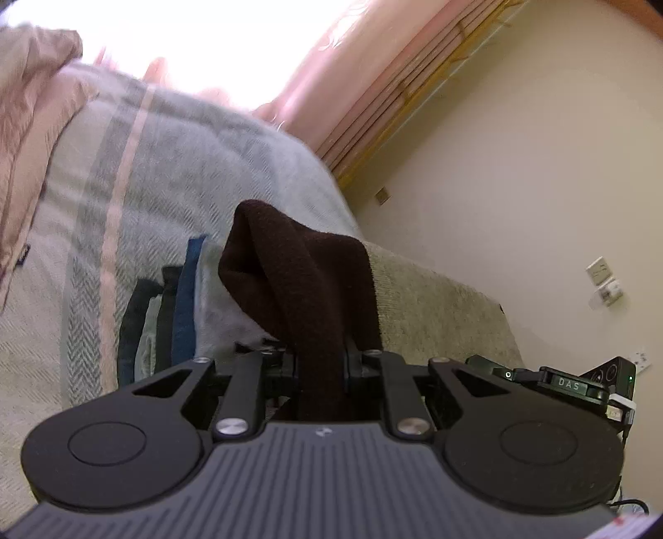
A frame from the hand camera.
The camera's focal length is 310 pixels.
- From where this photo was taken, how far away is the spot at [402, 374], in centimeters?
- approximately 8.4 centimeters
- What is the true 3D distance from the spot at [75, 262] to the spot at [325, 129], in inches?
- approximately 55.3 inches
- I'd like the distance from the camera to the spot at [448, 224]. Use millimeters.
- approximately 1410 millimeters
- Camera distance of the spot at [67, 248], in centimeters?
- approximately 29.3 centimeters
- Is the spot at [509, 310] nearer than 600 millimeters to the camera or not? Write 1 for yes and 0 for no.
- 0
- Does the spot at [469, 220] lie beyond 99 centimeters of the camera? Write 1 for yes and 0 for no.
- 1
